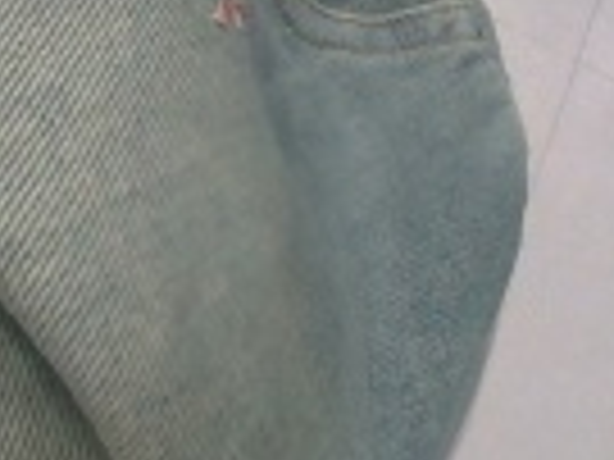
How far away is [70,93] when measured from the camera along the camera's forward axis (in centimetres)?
10.7

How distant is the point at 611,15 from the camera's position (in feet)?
0.961

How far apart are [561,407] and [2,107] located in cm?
16.6

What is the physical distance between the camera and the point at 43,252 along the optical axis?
99 millimetres

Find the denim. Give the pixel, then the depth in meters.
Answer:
(129, 125), 0.111 meters

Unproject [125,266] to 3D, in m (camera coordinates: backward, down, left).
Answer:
(-0.105, 0.004, 0.019)

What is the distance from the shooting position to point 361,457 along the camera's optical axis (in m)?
0.154

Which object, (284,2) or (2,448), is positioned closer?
(2,448)

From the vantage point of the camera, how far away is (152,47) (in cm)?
11.7

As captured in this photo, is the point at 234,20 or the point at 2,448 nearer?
the point at 2,448

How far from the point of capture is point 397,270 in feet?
0.640

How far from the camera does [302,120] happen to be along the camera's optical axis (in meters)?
0.187

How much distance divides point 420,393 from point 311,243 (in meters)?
0.047

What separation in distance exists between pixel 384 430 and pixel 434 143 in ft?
0.192

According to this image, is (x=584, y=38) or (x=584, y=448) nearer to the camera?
(x=584, y=448)

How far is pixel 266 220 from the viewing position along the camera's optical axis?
130 millimetres

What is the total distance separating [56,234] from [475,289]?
114 mm

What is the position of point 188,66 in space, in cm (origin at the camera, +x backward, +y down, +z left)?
(-12.1, -2.0, 1.5)
